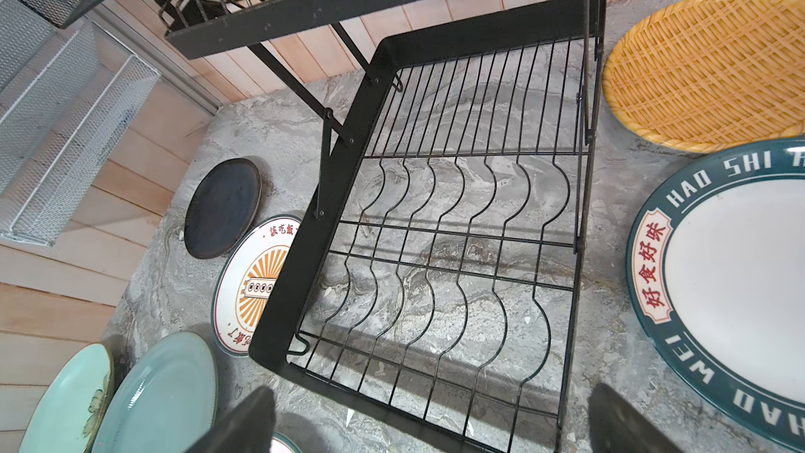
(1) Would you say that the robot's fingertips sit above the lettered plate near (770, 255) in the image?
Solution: No.
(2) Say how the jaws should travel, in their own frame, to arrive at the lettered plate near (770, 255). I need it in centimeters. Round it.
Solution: The gripper should go 26 cm to the right, 4 cm down and 14 cm forward.
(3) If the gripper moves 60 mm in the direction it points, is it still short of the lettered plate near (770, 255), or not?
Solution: Yes.
